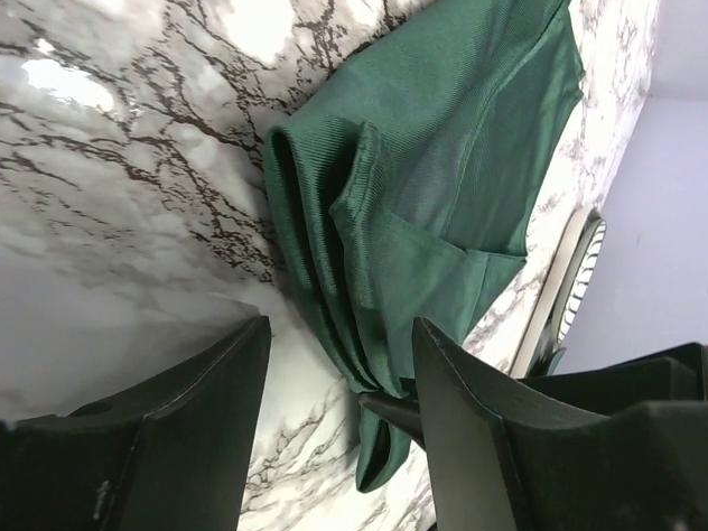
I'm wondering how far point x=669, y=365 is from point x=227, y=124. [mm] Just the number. 154
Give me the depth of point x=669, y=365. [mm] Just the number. 139
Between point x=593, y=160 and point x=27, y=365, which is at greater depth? point x=593, y=160
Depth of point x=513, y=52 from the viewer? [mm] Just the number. 215
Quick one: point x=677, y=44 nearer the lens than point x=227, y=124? no
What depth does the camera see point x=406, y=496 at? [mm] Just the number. 385
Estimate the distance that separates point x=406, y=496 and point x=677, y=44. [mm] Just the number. 723
